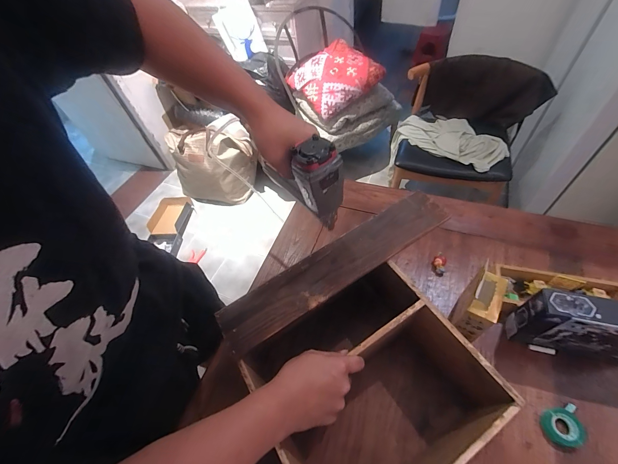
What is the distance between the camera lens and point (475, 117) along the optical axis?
1.34 meters

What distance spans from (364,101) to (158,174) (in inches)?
65.22

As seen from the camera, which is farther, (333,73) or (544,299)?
(333,73)

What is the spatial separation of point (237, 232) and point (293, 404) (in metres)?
1.53

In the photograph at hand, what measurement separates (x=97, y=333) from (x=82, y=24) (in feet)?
1.03

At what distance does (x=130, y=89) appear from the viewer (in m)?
1.75

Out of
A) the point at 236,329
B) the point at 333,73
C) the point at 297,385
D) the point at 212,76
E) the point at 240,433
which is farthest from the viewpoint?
the point at 333,73

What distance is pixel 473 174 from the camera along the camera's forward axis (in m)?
1.22

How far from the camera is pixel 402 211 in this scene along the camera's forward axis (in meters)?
0.52

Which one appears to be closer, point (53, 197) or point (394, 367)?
point (53, 197)

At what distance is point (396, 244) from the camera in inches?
18.93

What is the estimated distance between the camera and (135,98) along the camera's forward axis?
1.79 metres

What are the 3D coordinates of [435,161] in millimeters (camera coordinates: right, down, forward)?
(592, -328, 1299)

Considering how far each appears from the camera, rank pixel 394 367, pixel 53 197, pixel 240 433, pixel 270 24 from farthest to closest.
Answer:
pixel 270 24
pixel 394 367
pixel 240 433
pixel 53 197

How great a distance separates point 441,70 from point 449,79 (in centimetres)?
6.3

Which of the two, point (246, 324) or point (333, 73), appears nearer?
point (246, 324)

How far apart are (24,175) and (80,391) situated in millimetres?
237

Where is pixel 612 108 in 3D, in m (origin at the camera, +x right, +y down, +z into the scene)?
(1.253, -0.510, 1.150)

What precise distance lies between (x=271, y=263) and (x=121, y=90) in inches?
68.31

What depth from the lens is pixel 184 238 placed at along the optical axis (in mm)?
1736

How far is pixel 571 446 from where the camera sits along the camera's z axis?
1.413 feet

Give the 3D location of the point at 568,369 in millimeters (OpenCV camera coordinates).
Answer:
(469, 248, 504)

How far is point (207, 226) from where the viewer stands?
5.934 feet
